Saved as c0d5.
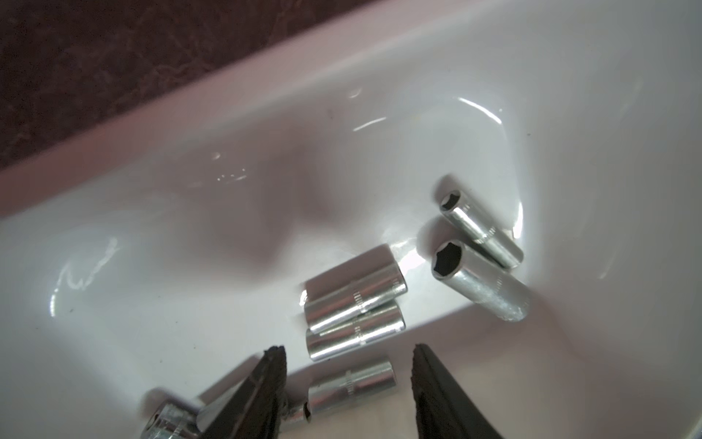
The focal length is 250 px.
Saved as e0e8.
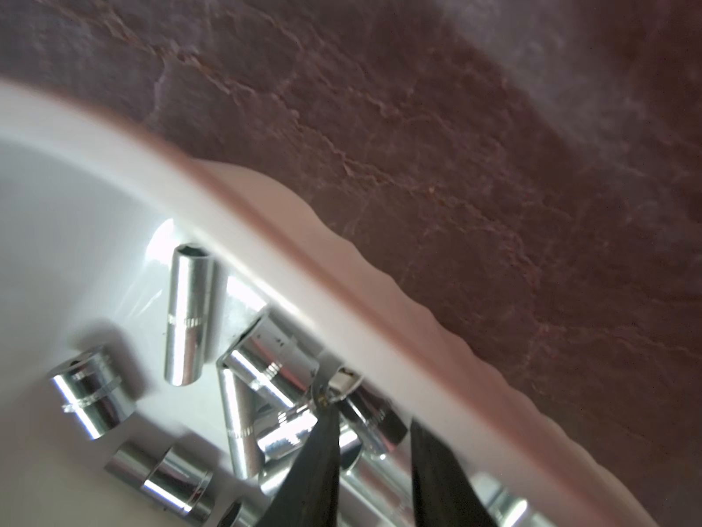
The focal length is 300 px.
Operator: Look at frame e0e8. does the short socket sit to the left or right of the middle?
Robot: left
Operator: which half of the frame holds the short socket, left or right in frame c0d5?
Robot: right
